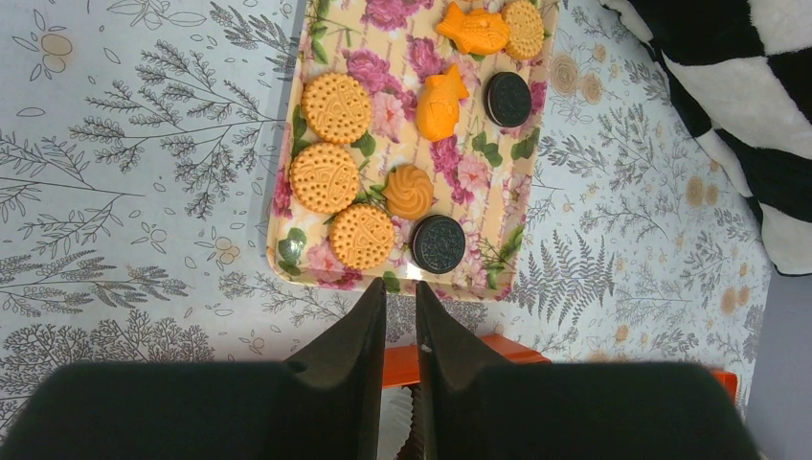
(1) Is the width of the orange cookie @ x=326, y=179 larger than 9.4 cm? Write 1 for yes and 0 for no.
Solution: 0
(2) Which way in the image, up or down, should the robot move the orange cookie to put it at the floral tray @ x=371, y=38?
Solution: Up
